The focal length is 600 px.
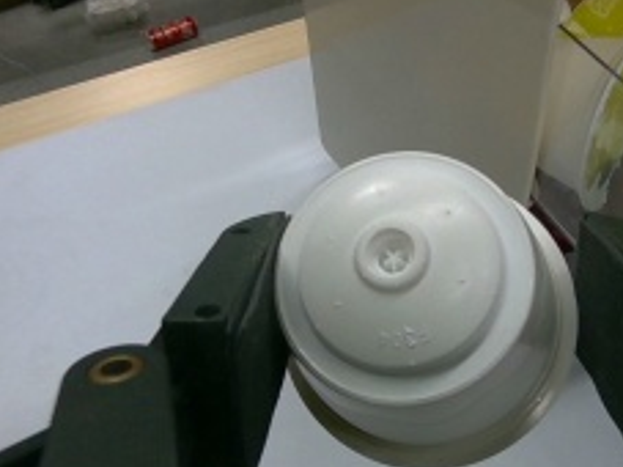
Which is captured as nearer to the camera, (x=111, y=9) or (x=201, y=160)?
(x=201, y=160)

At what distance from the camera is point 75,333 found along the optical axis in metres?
0.298

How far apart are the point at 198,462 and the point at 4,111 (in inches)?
18.23

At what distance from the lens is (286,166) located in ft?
1.191

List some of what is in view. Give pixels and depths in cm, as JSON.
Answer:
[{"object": "white coffee capsule", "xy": [421, 298], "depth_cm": 7.9}]

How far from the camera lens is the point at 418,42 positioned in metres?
0.194

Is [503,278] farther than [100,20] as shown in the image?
No

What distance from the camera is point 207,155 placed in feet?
1.242

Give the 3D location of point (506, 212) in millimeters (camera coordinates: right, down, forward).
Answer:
(28, -3, 83)

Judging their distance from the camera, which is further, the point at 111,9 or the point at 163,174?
the point at 111,9

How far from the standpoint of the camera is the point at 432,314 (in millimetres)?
78

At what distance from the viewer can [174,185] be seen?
1.192 ft

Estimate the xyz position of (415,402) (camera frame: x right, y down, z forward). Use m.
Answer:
(0.014, 0.022, 0.078)

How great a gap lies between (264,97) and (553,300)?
0.351 metres

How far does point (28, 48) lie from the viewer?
75.19 inches

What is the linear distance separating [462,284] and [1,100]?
1898 mm

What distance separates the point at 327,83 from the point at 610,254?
220 millimetres

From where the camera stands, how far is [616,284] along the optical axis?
81 mm
